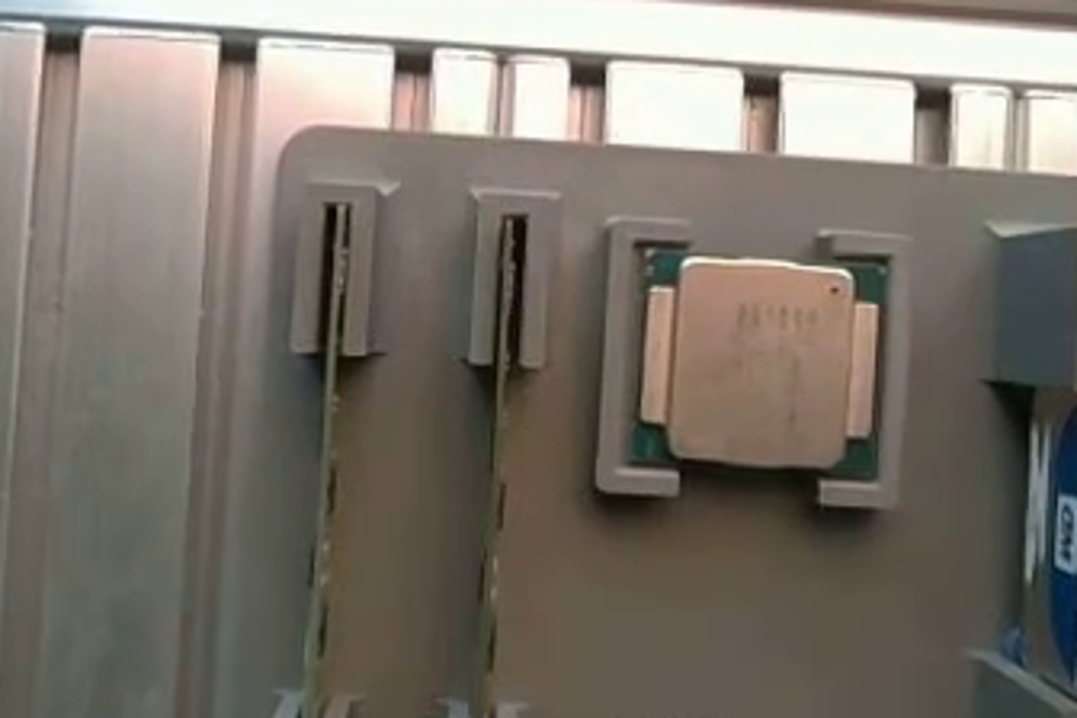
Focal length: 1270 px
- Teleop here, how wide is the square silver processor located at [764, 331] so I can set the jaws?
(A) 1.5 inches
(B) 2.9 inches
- (A) 1.5 inches
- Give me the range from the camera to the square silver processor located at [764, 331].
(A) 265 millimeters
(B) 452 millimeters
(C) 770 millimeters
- (A) 265 millimeters
